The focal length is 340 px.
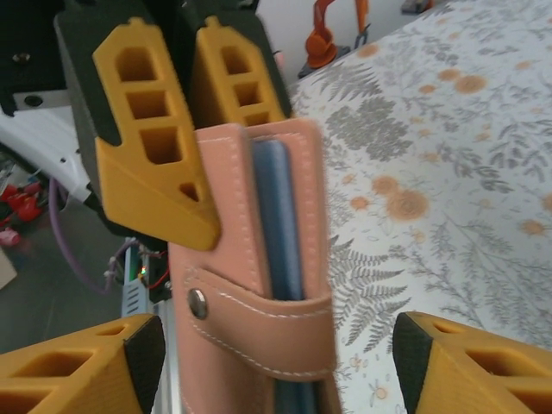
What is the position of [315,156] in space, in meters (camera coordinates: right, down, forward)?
(0.009, -0.012, 0.080)

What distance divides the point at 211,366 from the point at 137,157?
6.8 cm

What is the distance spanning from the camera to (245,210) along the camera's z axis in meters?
0.083

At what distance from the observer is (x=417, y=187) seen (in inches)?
15.86

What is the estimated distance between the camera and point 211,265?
10.0 cm

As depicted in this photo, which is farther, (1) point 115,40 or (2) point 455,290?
(2) point 455,290

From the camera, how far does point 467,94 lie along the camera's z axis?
0.463m

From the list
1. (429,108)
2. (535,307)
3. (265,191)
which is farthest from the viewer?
(429,108)

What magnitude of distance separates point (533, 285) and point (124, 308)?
47.2cm

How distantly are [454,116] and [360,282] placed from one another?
0.868ft

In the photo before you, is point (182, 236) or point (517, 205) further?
point (517, 205)

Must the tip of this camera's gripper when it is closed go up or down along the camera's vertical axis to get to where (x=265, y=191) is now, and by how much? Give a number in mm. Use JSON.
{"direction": "up", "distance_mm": 38}

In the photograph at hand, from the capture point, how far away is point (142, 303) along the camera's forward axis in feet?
1.496

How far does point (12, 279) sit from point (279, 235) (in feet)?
2.399

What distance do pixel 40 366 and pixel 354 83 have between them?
59.4 cm

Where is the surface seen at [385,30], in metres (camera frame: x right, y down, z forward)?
(0.229, -0.373, 0.716)

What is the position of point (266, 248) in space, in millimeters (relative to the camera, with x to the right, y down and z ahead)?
(-3, 11, 87)

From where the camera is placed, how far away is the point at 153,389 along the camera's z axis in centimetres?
8.8

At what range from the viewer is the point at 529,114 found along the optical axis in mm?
404

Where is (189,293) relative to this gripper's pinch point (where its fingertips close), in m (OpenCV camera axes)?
(-0.028, -0.007, 0.011)

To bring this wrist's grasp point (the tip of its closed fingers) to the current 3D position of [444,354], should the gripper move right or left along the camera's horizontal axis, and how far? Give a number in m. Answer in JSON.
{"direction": "right", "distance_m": 0.033}

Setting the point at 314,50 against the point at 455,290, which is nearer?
the point at 455,290

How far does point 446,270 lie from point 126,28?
0.337 meters

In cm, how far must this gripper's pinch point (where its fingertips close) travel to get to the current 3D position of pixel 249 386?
1.9

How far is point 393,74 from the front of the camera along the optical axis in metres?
0.552

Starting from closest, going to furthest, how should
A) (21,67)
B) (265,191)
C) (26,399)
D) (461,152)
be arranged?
(26,399) → (265,191) → (21,67) → (461,152)

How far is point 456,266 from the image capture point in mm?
330
